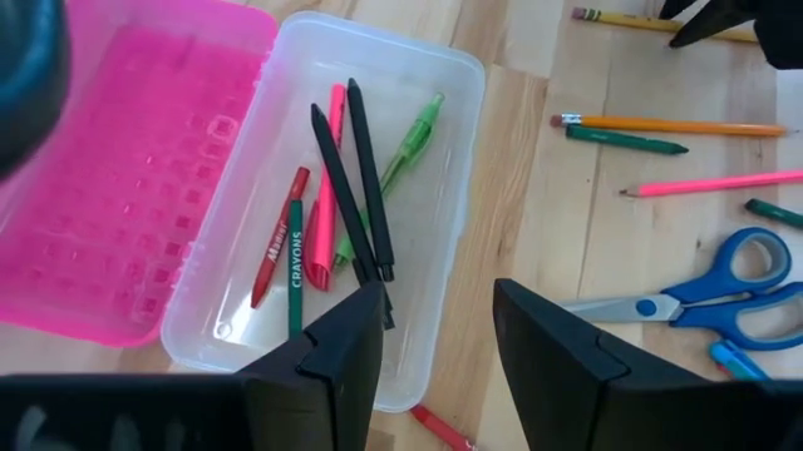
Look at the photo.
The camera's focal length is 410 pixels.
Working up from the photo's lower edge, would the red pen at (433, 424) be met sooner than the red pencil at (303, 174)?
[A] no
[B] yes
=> B
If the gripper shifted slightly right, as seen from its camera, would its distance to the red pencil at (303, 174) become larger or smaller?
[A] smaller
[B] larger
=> B
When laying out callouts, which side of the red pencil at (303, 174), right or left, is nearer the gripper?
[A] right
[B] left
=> A
